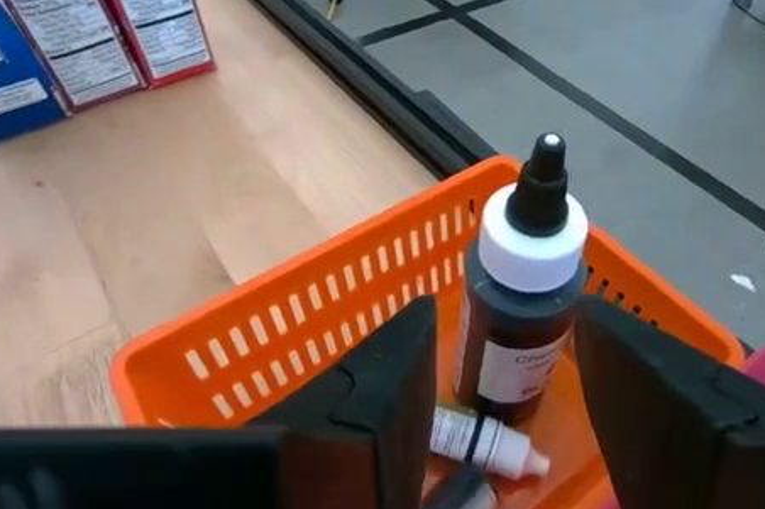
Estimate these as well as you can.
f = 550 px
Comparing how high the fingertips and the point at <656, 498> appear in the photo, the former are higher.
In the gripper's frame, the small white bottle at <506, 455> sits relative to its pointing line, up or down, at 7.6cm down.
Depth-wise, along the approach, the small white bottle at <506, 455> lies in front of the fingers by 4.3cm.
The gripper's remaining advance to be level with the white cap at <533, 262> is 2.5cm.
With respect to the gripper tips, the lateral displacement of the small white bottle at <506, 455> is 0.7cm right.
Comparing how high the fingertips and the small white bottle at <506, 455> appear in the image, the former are higher.
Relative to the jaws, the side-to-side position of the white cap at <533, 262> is 1.0cm right.
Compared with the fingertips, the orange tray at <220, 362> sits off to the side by 8.5cm left.
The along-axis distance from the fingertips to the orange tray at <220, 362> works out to 5.4cm.
